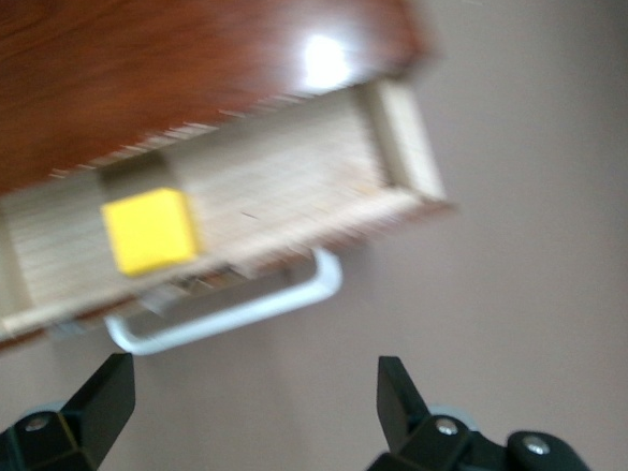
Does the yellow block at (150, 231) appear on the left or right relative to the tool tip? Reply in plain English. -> From what I can see, left.
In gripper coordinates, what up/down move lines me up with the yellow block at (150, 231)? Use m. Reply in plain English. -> Move the gripper 0.036m up.
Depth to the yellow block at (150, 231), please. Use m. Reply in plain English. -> Maybe 0.274m.
